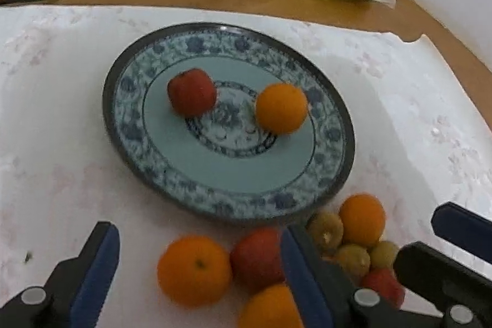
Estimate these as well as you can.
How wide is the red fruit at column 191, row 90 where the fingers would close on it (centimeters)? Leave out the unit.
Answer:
3.0
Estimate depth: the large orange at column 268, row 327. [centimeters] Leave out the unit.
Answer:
13.3
